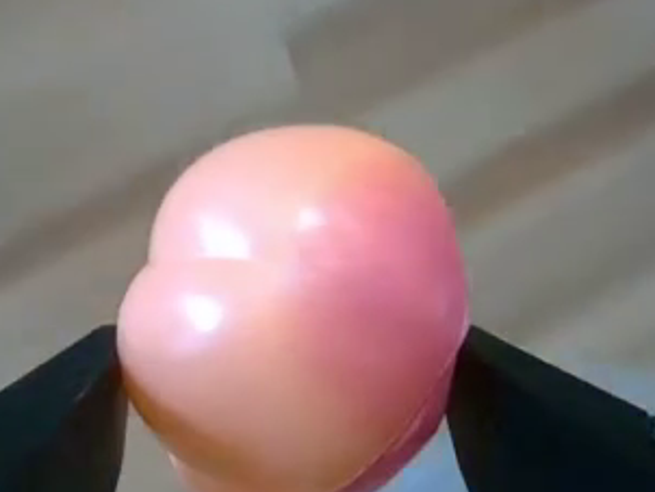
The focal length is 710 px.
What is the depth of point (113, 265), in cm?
17.1
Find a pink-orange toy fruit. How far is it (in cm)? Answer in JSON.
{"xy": [296, 308], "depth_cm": 8.4}
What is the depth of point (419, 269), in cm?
9.1
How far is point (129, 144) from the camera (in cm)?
16.8
